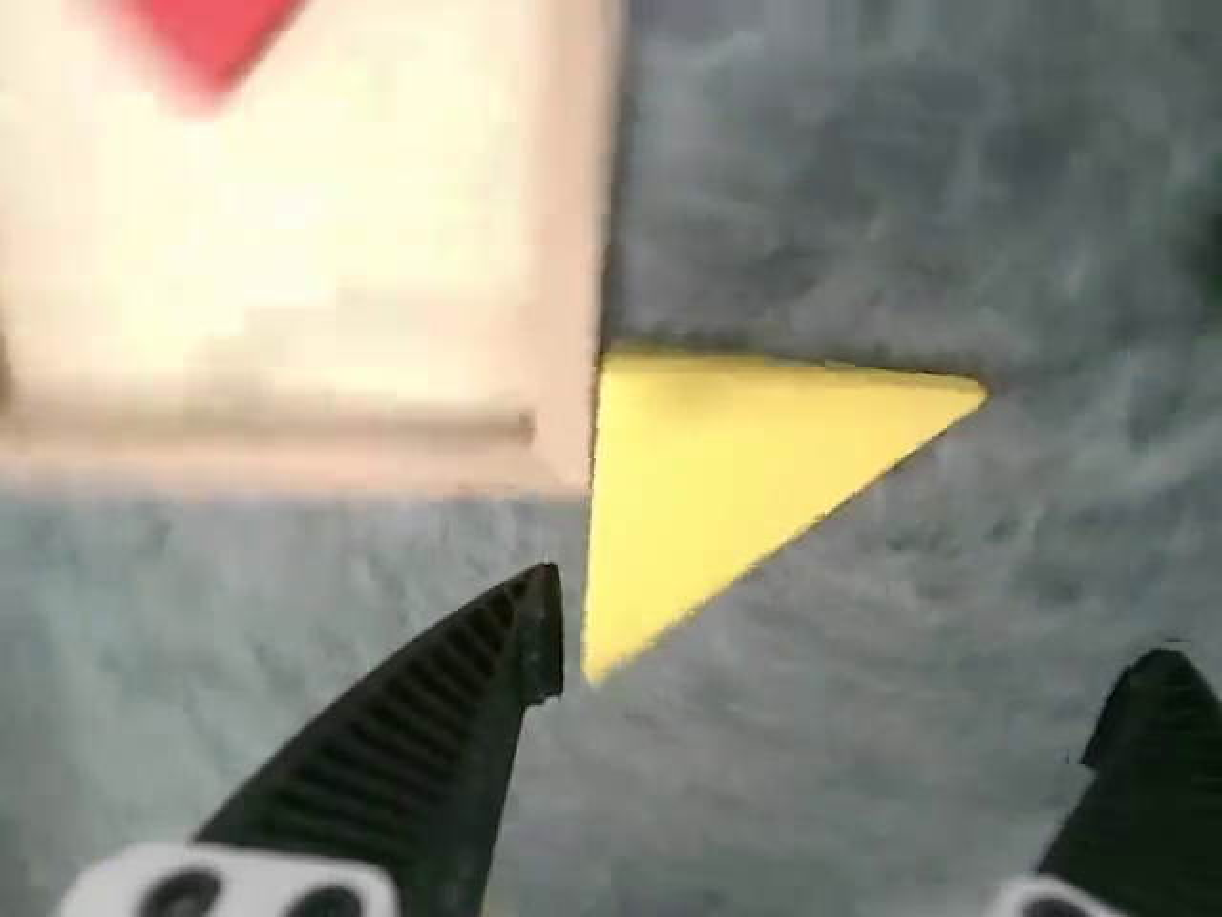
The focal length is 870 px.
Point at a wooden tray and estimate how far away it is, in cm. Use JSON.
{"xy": [312, 281], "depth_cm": 15.6}
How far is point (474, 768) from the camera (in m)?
0.092
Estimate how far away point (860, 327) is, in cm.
15.9
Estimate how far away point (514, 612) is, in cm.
11.3
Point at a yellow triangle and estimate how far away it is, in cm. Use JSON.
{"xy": [722, 453], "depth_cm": 16.3}
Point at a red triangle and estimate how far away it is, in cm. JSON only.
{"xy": [218, 39], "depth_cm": 13.8}
